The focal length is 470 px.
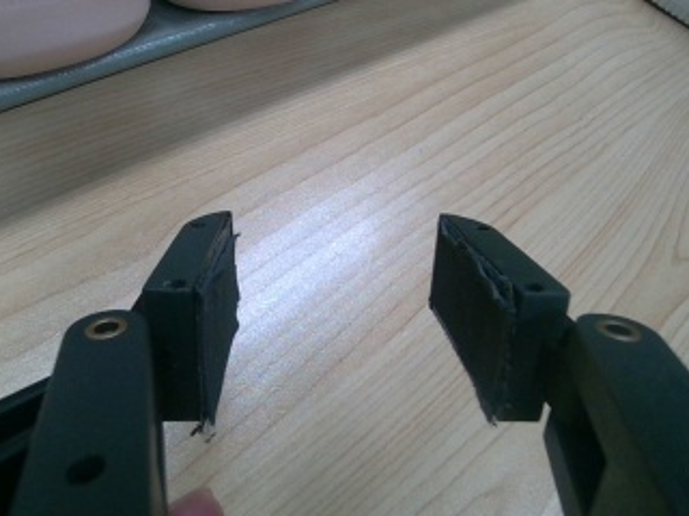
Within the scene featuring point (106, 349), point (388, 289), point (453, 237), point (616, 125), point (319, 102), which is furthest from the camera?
point (616, 125)

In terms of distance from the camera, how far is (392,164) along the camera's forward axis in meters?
0.197

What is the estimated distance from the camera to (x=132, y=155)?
16.2 cm

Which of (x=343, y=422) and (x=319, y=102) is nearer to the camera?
(x=343, y=422)

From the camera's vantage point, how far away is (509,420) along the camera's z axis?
0.282 ft

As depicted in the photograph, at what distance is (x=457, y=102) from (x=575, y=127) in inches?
2.58

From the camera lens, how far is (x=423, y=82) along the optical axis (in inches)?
9.01

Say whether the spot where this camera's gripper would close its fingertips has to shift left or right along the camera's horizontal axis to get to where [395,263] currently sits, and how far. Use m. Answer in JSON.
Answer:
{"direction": "right", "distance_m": 0.022}

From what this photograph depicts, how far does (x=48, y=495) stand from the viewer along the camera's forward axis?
0.045 m

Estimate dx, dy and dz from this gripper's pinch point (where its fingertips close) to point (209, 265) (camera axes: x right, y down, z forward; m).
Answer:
(-0.021, 0.006, -0.023)

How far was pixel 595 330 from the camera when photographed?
2.93 inches

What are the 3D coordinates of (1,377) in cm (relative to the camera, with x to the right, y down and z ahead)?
(-9.2, 3.2, 11.7)

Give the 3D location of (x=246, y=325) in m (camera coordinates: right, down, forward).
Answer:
(-0.031, 0.021, 0.144)

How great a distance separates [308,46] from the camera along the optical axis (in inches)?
8.62

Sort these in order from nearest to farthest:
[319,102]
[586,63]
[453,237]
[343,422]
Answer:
[453,237]
[343,422]
[319,102]
[586,63]

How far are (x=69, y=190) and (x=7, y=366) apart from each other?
0.060 meters

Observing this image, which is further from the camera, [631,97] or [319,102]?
[631,97]

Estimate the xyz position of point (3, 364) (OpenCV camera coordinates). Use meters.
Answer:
(-0.093, 0.029, 0.119)

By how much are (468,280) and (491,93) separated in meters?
0.177

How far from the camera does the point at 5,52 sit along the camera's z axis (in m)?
0.135

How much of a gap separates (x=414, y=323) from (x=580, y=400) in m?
0.091

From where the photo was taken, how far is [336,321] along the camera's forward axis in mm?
154

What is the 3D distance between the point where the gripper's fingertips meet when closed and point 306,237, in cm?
6.0

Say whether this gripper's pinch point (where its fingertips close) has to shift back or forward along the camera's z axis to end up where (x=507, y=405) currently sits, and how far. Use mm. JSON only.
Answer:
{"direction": "back", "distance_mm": 23}

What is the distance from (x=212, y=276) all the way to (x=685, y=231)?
9.15 inches

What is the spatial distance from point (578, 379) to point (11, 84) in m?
0.185

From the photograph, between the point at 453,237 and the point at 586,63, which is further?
the point at 586,63
